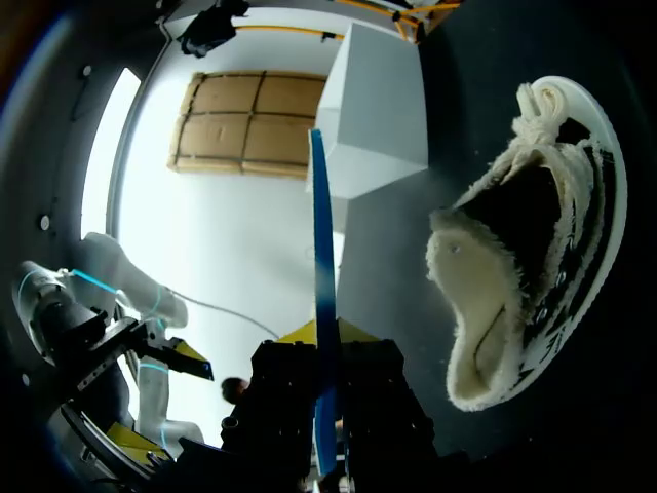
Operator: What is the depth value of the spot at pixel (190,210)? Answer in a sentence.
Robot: The camera is separated from the spot at pixel (190,210) by 1310 millimeters.
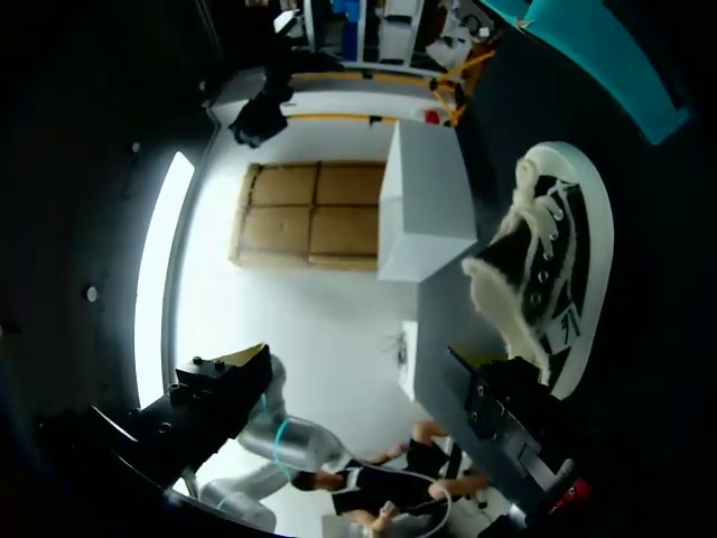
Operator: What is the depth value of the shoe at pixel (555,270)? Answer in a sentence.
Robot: The camera is separated from the shoe at pixel (555,270) by 131 millimeters.
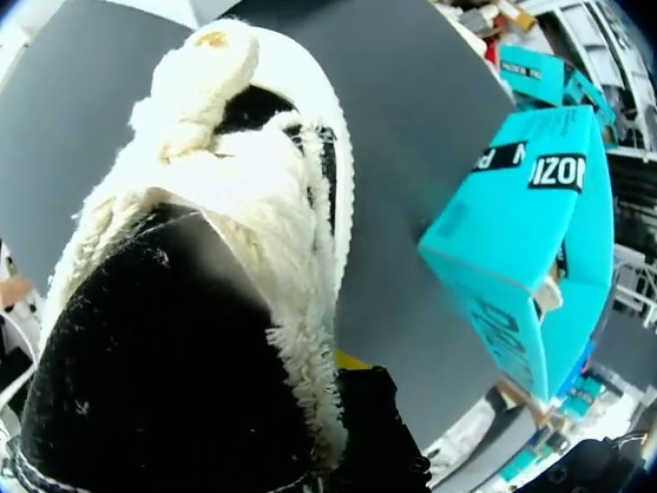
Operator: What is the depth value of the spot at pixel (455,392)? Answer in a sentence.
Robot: The camera is separated from the spot at pixel (455,392) by 372 millimeters.
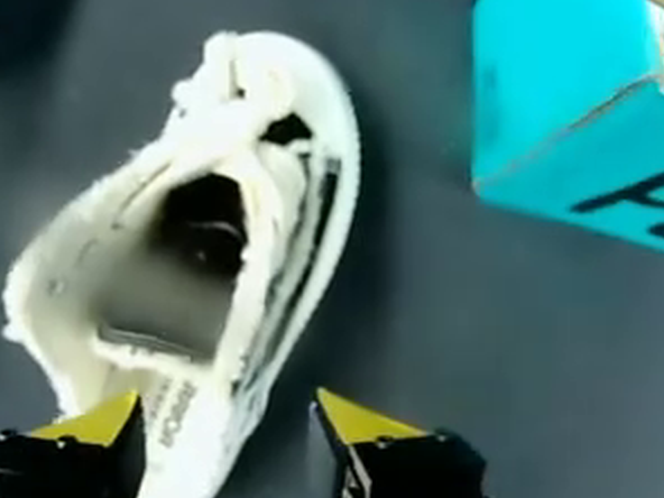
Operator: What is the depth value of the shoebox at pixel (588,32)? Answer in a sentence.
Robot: The camera is separated from the shoebox at pixel (588,32) by 144 millimeters.
